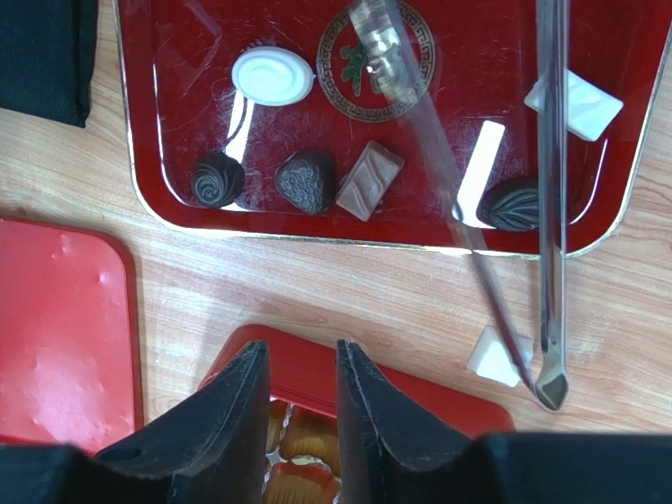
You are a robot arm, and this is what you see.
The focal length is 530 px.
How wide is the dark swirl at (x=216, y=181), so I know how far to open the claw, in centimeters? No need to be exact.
3 centimeters
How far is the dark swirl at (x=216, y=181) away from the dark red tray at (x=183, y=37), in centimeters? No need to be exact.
7 centimeters
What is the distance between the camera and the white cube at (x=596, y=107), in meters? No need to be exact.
0.23 meters
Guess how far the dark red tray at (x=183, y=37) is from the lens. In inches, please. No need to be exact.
10 inches
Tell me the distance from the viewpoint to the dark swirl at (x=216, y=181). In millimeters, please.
266 millimeters
